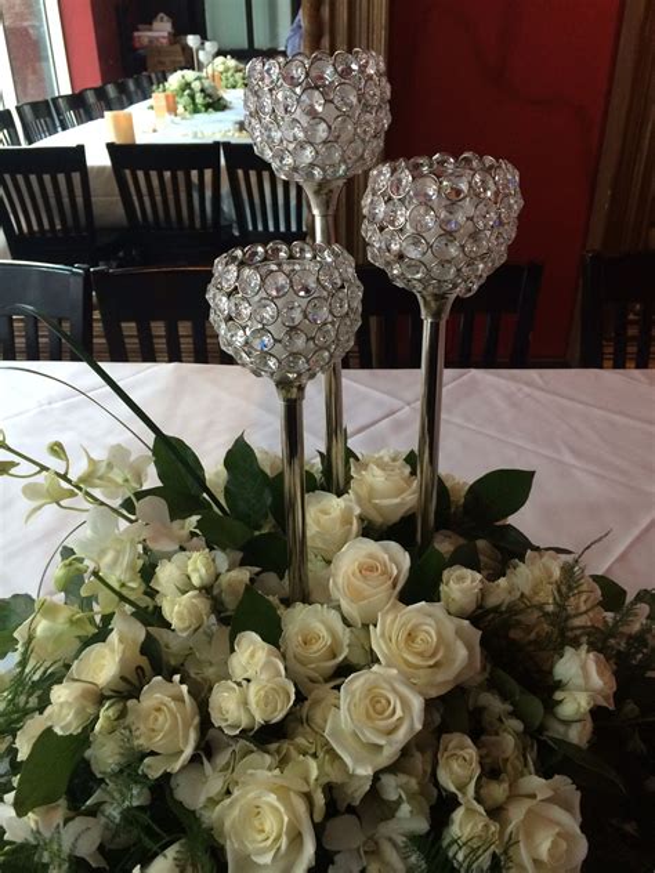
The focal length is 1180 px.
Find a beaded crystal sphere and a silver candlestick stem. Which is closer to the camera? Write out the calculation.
Beaded crystal sphere: pixel (441, 220), depth ≈ 89.9 cm
Silver candlestick stem: pixel (332, 377), depth ≈ 101.5 cm
Compare the depths: 89.9 < 101.5
Answer: beaded crystal sphere
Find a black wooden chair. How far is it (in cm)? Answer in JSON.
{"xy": [464, 322], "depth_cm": 174.9}
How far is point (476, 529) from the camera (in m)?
1.015
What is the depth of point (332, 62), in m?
1.011
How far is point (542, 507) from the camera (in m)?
1.342
